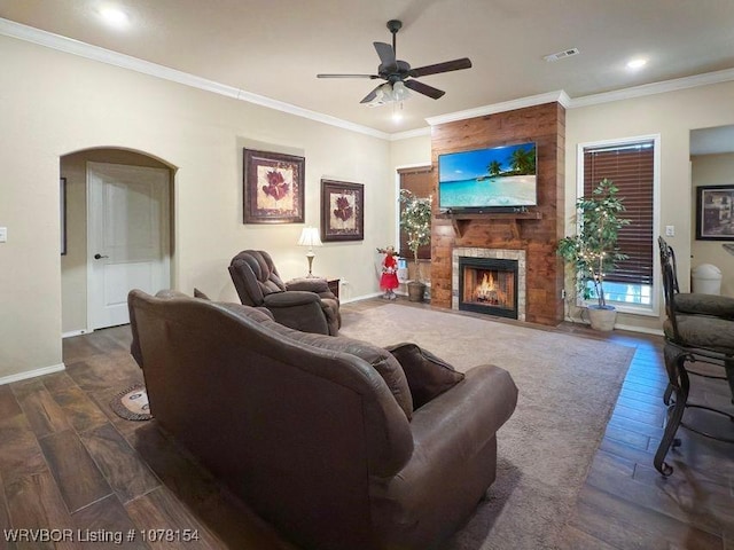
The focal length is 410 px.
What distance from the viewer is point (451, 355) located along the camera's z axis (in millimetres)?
4051

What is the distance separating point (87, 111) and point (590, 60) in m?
4.92

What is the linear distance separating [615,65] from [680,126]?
116 centimetres

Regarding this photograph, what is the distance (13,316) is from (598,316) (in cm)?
606

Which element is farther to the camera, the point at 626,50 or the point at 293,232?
the point at 293,232

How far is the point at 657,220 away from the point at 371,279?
4.21m

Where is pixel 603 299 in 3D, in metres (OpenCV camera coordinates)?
(3.00, 0.31, 5.14)

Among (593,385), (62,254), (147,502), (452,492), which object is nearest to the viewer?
(452,492)

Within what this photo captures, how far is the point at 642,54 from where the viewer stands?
3.97m

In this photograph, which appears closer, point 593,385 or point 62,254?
point 593,385

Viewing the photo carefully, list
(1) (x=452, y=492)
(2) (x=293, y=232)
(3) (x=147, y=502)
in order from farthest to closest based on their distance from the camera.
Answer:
(2) (x=293, y=232) > (3) (x=147, y=502) > (1) (x=452, y=492)

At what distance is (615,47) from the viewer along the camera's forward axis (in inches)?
150

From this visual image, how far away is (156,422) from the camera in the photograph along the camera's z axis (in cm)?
264

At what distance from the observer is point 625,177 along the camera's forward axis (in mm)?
5070

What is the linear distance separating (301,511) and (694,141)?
281 inches

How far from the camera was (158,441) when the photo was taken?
95.6 inches

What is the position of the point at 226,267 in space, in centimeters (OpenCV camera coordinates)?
(-176, -9, 507)

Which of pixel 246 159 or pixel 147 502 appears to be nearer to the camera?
pixel 147 502

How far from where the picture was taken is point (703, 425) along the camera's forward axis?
8.52 feet

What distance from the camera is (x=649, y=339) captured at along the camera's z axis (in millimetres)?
4641

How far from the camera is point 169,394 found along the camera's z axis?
7.61 ft

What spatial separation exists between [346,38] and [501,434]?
3.46 m

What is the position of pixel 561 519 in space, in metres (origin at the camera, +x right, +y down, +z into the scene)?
(0.86, 1.08, 1.79)
